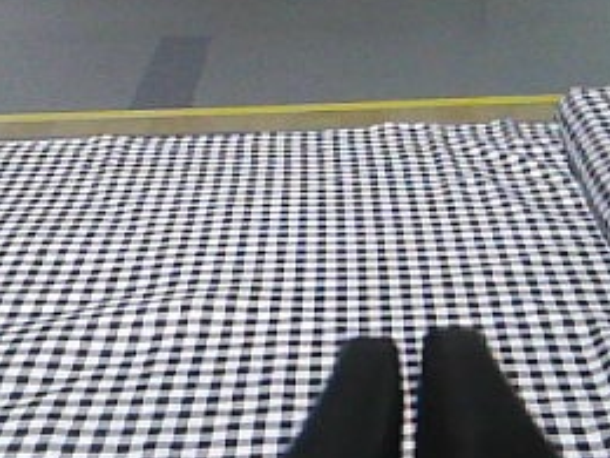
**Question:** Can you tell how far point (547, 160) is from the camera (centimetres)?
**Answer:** 137 cm.

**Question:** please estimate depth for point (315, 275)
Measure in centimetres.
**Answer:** 115 cm.

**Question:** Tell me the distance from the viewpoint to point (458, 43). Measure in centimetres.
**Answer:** 348 cm.

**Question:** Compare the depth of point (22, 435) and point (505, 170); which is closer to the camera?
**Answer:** Point (22, 435).

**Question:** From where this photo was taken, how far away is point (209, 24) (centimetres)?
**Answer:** 380 cm.

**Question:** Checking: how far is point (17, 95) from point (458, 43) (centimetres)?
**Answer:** 128 cm.

